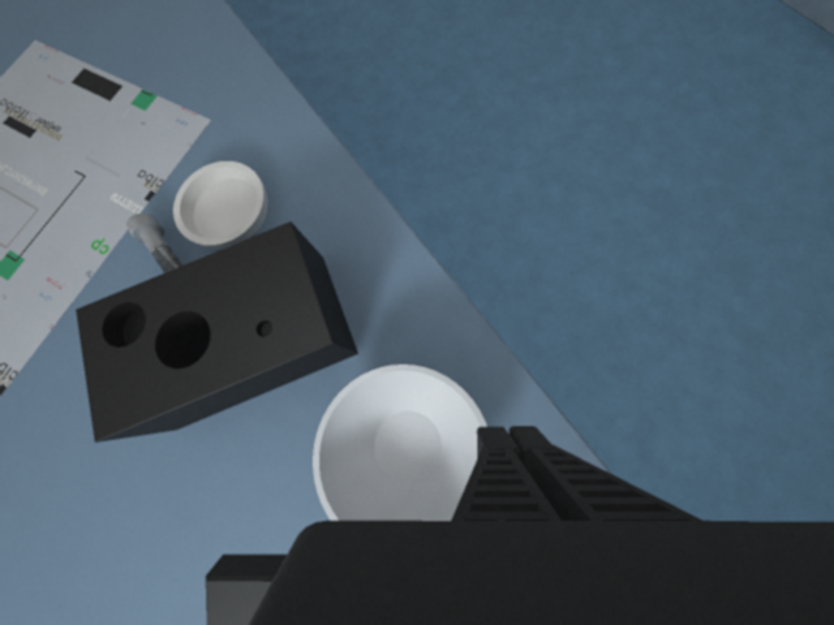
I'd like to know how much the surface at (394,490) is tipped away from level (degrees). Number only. 48
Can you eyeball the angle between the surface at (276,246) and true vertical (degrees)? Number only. 90
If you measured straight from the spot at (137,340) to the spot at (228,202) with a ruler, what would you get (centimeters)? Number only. 12
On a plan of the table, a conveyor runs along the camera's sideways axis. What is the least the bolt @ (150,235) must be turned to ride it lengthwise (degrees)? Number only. 50
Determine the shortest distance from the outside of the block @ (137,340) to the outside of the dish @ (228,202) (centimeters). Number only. 3
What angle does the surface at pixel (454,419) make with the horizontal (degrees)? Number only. 52
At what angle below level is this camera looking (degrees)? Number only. 76
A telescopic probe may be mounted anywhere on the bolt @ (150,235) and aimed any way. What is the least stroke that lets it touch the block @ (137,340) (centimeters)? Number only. 2
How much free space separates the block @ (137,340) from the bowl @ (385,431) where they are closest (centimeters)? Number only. 2
